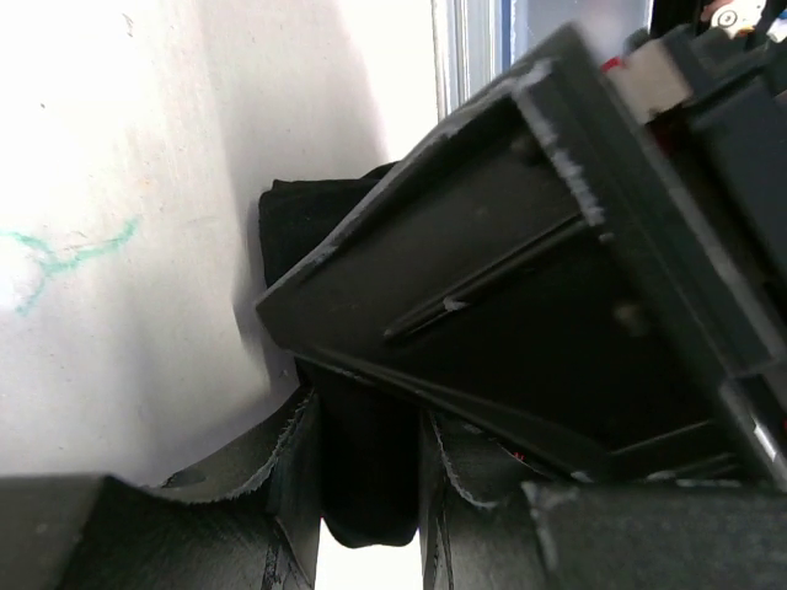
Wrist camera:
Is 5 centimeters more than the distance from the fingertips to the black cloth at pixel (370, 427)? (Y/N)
Y

